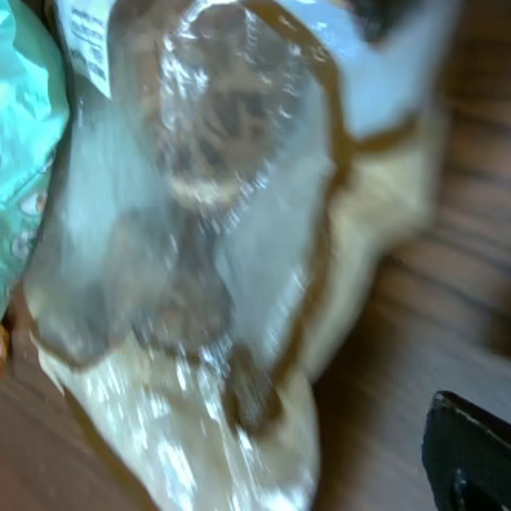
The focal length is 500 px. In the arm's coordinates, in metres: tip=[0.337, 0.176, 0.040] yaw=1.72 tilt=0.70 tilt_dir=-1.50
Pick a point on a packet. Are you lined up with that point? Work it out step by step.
Packet: at (211, 276)
Where the gripper would land, going straight down: (253, 366)
Gap right in the image ≈ -0.015 m
Gap up in the image ≈ 0.015 m
Image right, in the arm's axes = (cos(yaw), sin(yaw)) = (cos(1.72), sin(1.72)) = (-0.149, 0.989)
Image up, in the arm's axes = (-sin(yaw), cos(yaw)) = (-0.989, -0.149)
Move = gap right × image right + gap up × image up = -0.015 × (-0.149, 0.989) + 0.015 × (-0.989, -0.149) = (-0.013, -0.017) m
Target = tip + move = (0.337, 0.176) + (-0.013, -0.017) = (0.324, 0.159) m
Distance to move = √((-0.013)² + (-0.017)²) = 0.021 m
Lined up (within 0.02 m)? 0.021 ≥ 0.02, so no
